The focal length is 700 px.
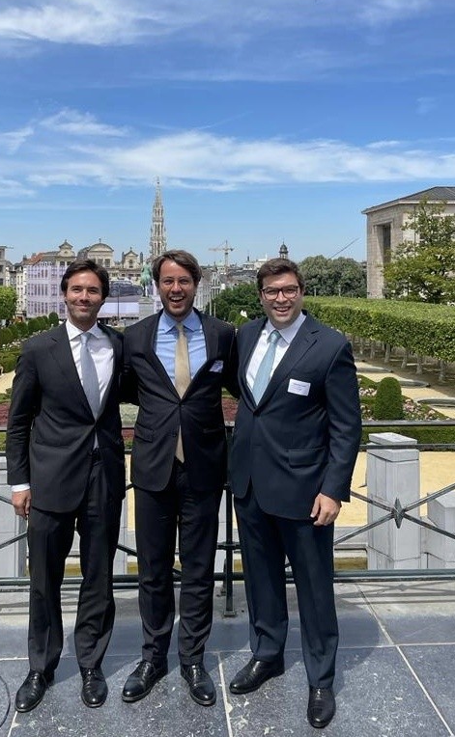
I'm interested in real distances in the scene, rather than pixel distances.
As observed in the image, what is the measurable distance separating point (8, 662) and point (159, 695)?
2.55 ft

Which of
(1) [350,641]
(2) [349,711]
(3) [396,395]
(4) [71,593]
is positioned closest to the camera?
(2) [349,711]

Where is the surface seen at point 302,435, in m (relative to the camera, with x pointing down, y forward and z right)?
(0.28, 2.93, 0.32)

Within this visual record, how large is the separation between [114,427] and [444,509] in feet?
12.5

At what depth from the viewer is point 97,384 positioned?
3010mm

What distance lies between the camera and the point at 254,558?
10.3ft

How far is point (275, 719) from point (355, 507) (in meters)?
8.32

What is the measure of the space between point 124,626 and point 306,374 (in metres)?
1.75

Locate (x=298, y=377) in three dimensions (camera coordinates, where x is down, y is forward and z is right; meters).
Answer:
(0.04, 2.89, 0.29)

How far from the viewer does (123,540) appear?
22.7 feet

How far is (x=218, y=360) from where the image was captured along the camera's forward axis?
308cm

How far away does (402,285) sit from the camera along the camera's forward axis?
38.5 meters

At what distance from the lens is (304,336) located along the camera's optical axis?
296 centimetres

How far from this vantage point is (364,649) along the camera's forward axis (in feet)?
11.0

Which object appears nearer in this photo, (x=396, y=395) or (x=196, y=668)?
(x=196, y=668)

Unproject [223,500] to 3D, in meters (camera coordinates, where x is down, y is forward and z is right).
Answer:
(1.53, 8.11, -0.05)

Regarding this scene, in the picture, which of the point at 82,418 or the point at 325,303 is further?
the point at 325,303

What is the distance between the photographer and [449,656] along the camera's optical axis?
3.28 meters

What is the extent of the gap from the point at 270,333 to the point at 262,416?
14.6 inches

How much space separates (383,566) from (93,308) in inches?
211

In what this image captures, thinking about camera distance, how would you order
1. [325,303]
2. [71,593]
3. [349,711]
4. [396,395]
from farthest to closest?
1. [325,303]
2. [396,395]
3. [71,593]
4. [349,711]

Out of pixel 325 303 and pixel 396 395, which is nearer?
pixel 396 395

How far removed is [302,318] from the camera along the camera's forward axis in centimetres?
305
